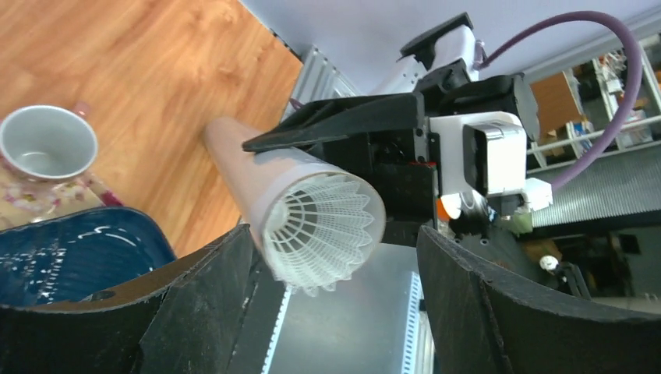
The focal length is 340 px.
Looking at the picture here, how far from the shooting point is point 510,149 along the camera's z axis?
19.3 cm

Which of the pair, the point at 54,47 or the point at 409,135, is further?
the point at 54,47

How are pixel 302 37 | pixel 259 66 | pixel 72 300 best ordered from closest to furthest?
pixel 72 300 → pixel 259 66 → pixel 302 37

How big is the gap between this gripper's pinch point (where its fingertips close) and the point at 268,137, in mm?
106

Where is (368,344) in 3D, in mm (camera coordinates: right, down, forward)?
(62, 303, 657)

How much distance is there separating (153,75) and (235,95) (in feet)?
0.425

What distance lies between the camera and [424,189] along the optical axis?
0.797 ft

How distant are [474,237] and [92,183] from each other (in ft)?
6.795

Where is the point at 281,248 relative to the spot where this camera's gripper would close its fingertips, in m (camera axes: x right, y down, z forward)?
(-0.028, 0.014, 0.034)

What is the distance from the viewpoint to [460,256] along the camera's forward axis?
10.3cm

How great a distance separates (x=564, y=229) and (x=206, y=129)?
4528 millimetres

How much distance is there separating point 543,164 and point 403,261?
4224 millimetres

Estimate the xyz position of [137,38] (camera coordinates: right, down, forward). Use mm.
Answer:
(-278, -212, 466)

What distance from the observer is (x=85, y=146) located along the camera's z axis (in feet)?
1.062

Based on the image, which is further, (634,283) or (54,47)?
(634,283)

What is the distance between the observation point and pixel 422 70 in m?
0.553

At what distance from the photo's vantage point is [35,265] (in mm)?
317

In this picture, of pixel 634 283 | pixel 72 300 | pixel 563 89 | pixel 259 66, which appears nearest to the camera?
pixel 72 300

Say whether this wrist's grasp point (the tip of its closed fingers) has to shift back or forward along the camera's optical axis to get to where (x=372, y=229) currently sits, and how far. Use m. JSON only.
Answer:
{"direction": "forward", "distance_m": 0.036}

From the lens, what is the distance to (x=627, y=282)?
3549 millimetres

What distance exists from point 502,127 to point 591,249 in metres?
4.701

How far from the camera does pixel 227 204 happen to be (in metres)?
0.511

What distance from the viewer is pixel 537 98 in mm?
2311

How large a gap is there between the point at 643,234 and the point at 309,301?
4487 millimetres

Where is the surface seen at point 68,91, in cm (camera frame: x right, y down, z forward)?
(-31.5, -11.6, 39.2)

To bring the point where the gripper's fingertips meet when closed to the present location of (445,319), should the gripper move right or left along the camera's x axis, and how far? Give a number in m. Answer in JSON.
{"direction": "right", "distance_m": 0.036}

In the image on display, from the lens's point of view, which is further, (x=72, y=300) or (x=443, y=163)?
(x=72, y=300)
